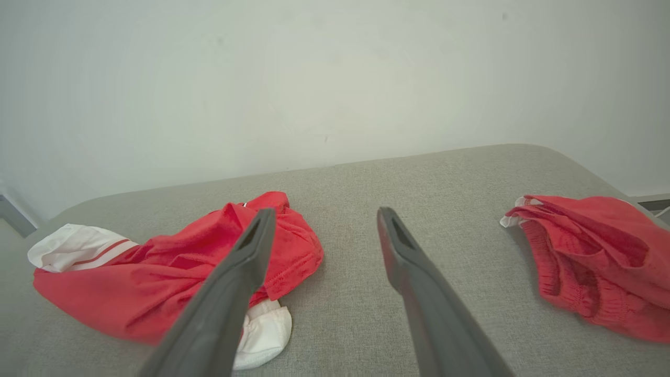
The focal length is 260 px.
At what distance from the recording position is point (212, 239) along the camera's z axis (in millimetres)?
241

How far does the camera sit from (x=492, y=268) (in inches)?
9.94

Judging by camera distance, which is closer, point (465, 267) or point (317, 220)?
point (465, 267)

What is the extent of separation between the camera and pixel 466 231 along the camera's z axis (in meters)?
0.295

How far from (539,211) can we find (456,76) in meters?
0.403

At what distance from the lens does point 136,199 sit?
499 mm

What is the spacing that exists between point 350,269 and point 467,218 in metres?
0.158

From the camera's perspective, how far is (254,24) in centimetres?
50.5

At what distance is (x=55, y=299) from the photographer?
0.255 m

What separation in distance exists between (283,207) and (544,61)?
23.55 inches

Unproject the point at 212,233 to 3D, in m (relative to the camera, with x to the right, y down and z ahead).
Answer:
(-0.112, 0.044, 0.237)

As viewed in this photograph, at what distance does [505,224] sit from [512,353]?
0.138 m

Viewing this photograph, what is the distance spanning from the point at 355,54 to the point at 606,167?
691 mm

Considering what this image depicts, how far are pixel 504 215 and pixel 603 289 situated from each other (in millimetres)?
132

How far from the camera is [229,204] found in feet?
0.761

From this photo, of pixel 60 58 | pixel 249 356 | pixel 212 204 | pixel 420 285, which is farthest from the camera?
pixel 60 58

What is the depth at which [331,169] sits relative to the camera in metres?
0.479

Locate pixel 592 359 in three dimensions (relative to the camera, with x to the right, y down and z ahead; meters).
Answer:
(0.196, 0.132, 0.183)

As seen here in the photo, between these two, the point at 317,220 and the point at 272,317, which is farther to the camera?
the point at 317,220

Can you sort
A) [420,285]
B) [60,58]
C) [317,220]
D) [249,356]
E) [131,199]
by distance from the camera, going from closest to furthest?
1. [420,285]
2. [249,356]
3. [317,220]
4. [131,199]
5. [60,58]

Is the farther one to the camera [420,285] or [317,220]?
[317,220]

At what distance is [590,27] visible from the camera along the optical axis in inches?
18.63

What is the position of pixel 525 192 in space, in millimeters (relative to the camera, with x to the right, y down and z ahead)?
(257, 9, 344)
